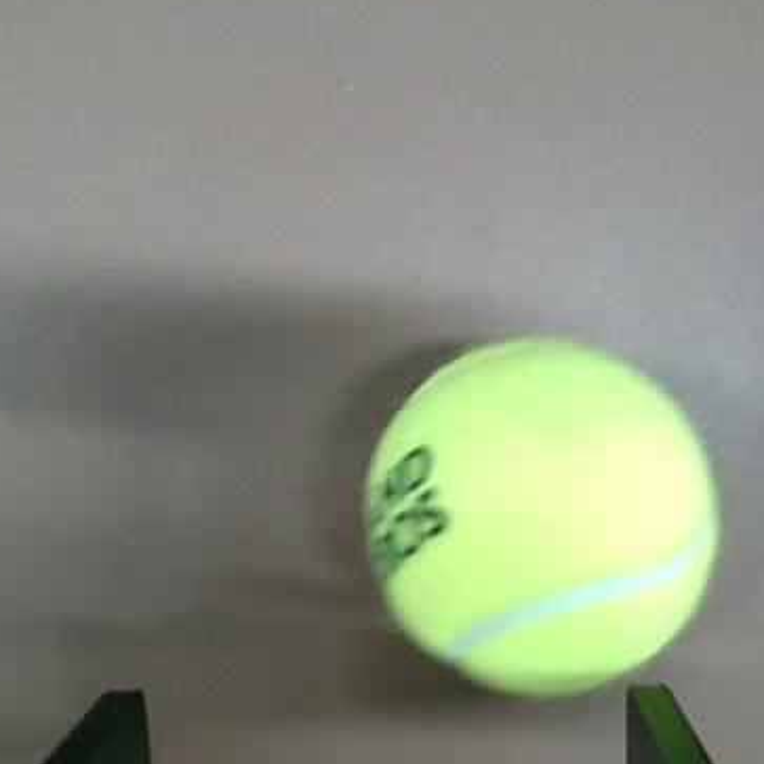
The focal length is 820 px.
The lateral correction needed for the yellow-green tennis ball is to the right.
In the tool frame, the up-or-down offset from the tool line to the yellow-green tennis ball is 4.8 centimeters up.
